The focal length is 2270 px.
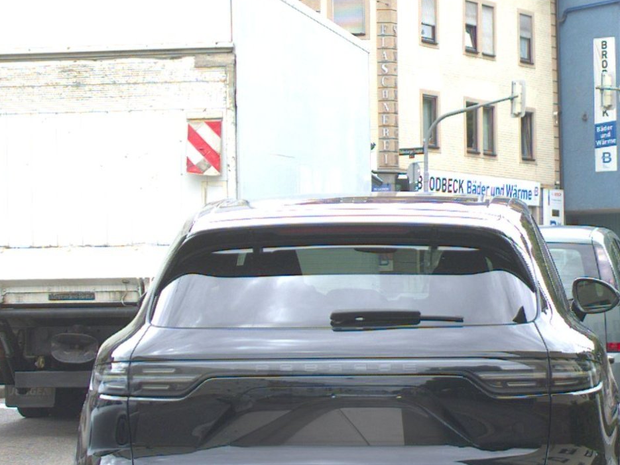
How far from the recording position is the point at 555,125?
76099 millimetres

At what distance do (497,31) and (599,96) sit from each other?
614cm

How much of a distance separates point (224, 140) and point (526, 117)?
5837 centimetres

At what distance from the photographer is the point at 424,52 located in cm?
6866

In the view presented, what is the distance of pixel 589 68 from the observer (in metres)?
77.4

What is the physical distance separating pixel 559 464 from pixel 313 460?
31.6 inches

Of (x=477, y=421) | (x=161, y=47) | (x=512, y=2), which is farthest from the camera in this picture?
(x=512, y=2)

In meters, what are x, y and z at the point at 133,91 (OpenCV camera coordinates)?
(-1.28, -1.02, 16.58)

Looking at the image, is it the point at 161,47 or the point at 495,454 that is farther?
the point at 161,47

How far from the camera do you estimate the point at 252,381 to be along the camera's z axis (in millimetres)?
7325

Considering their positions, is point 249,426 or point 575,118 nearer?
point 249,426

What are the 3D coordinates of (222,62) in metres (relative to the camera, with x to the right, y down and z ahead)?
(-0.63, -1.22, 16.45)

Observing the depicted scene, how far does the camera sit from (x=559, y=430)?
24.3 feet

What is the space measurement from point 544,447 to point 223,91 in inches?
369

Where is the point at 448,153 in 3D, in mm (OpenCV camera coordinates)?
(4250, -2402, 69659)

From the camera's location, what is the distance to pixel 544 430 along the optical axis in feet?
24.2

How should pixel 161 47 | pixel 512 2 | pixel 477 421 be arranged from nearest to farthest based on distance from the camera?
pixel 477 421 < pixel 161 47 < pixel 512 2

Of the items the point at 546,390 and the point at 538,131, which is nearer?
the point at 546,390

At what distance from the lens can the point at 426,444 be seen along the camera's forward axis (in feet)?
23.7

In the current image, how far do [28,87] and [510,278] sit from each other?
9722 mm

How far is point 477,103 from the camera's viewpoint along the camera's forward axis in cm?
7132

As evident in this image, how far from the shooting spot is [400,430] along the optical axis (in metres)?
7.28

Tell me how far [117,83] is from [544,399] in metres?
9.57
